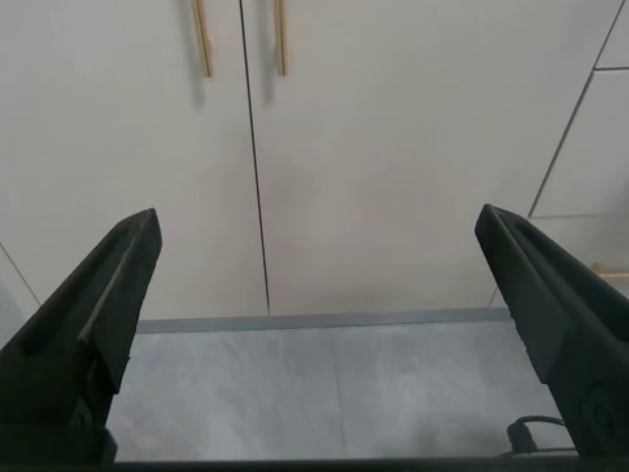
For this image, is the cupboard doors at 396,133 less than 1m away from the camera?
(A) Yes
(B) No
(A) Yes
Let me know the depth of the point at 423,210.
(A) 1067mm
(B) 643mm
(B) 643mm
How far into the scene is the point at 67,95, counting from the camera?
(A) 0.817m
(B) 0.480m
(B) 0.480m
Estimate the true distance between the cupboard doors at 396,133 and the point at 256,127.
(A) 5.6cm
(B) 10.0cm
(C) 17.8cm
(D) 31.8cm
(C) 17.8cm
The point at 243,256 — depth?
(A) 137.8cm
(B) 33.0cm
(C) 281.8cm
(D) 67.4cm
(D) 67.4cm
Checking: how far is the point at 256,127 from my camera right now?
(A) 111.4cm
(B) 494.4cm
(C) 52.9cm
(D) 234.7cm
(C) 52.9cm
